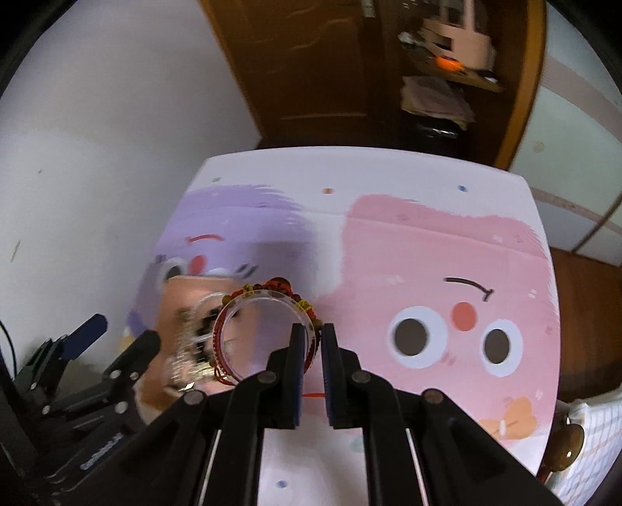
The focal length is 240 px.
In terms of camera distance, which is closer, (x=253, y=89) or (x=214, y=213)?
(x=214, y=213)

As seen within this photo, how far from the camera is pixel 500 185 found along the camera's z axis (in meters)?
0.29

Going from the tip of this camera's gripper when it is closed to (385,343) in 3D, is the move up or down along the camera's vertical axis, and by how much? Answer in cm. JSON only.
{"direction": "down", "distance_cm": 4.3}

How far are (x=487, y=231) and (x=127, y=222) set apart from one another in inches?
39.59

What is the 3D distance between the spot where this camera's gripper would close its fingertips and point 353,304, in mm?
139

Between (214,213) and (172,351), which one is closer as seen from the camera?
(172,351)

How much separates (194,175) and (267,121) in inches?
27.13

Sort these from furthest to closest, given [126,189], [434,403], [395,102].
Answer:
[395,102]
[126,189]
[434,403]

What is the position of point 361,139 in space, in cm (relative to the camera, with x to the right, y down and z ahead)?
(31.8, -81.7, 133.3)

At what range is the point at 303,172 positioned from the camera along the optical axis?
0.37 metres

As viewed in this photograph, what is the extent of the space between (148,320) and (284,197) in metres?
0.30

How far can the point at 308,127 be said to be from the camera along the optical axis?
4.376ft

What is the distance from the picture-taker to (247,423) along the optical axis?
5.6cm

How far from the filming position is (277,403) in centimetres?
7.3

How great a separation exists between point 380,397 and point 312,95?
146.1 cm

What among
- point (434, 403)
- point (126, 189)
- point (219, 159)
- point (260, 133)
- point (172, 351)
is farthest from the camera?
point (260, 133)

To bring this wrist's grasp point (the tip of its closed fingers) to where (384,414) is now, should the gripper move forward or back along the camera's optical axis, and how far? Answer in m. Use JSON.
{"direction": "back", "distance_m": 0.071}

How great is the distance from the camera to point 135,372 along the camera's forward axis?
105mm

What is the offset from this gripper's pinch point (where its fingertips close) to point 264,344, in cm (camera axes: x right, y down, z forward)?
(-5.5, 5.1, 13.1)

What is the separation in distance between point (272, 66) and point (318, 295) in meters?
1.34

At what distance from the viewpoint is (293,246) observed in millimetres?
311

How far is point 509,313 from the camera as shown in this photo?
210 millimetres

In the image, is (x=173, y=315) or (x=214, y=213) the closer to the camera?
(x=173, y=315)

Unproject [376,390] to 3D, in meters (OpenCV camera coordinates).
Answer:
(0.022, 0.041, 0.070)

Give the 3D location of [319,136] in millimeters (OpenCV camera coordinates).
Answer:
(53, -854, 1383)

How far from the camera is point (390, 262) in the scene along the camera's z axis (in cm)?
27.3

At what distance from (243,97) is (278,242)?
1.36 meters
